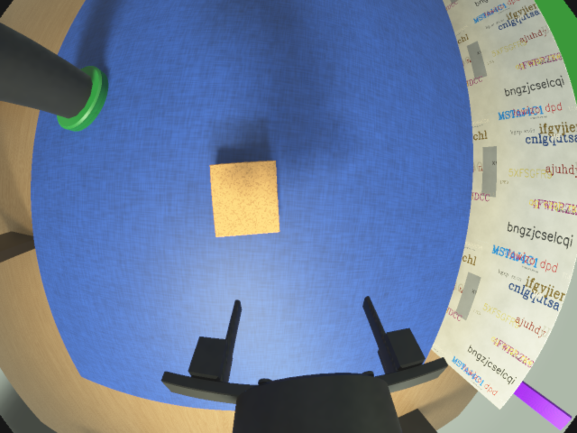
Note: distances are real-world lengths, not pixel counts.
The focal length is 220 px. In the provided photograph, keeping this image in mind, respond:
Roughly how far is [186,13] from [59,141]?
0.247 m

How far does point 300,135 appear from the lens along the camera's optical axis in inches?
9.15

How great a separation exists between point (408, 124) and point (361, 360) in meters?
0.380

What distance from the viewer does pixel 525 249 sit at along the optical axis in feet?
0.793

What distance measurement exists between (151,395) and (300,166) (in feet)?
1.522

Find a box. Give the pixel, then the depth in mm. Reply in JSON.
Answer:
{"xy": [244, 198], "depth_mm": 200}

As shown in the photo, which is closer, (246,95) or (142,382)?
(246,95)

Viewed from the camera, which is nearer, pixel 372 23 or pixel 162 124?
pixel 162 124

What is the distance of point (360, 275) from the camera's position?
27.2 cm

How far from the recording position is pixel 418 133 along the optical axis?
26.1cm

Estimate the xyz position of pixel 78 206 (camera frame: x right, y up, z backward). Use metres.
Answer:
(-0.274, 0.014, -0.190)

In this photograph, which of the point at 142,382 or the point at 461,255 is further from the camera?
the point at 461,255

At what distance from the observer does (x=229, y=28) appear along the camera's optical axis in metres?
0.195

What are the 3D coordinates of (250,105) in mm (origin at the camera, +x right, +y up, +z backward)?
(-42, 122, -218)

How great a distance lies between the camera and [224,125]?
216 millimetres

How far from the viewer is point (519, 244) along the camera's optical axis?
0.841ft

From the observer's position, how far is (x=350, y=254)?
0.867ft

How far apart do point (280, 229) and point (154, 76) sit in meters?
0.245
